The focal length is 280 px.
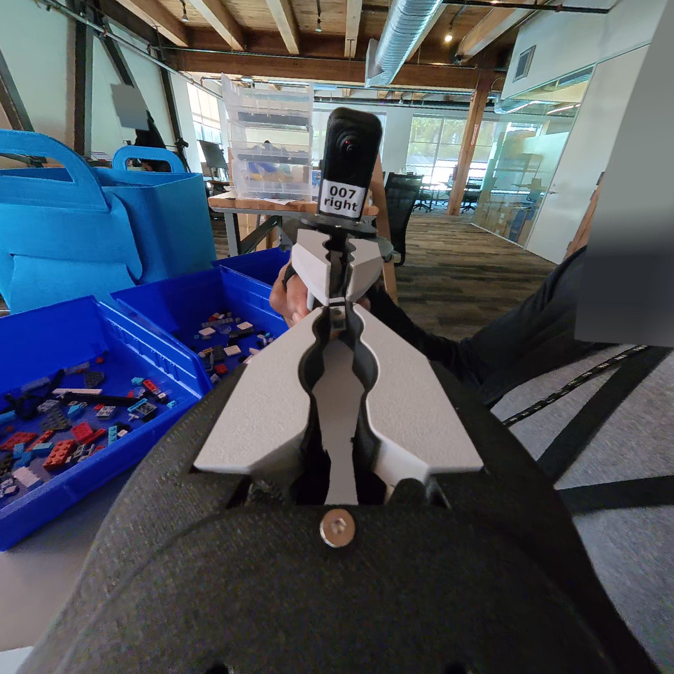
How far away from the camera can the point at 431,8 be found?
278.1 cm

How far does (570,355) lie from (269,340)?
45.7cm

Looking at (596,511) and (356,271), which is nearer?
(356,271)

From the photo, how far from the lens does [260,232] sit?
2287 millimetres

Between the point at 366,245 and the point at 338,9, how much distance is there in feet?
23.177

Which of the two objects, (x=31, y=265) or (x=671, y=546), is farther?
(x=31, y=265)

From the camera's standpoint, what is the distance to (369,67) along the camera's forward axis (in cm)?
481.5

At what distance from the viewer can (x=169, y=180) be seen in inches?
28.78

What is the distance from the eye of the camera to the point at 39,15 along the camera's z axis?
12.088 ft

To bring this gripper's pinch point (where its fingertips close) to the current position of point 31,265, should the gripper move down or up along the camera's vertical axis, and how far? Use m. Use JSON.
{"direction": "up", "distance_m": 0.108}

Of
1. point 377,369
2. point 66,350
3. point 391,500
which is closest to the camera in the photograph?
point 391,500

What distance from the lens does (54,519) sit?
0.273m

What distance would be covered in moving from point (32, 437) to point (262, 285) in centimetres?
37.2

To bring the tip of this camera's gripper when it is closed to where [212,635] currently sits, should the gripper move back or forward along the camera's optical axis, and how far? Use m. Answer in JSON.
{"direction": "back", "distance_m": 0.113}

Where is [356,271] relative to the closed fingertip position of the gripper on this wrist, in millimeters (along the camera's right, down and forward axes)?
(11, -22, 13)

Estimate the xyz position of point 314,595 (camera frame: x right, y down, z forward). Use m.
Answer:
(-0.003, 0.039, 0.043)

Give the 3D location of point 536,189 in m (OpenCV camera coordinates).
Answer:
(3.325, -2.469, 4.719)

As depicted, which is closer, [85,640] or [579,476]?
[85,640]

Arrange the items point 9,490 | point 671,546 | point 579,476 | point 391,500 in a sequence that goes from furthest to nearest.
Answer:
point 9,490, point 579,476, point 671,546, point 391,500

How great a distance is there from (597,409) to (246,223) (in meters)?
3.668

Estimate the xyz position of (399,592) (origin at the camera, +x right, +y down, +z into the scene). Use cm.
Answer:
(1.0, 3.9, 4.3)

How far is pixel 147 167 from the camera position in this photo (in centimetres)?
355.1

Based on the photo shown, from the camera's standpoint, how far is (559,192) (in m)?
4.170

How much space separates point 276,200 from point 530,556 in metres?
1.727

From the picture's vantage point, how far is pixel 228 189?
6.181 feet

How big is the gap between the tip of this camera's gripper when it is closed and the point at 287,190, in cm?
161.2

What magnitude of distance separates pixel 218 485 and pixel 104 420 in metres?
0.427
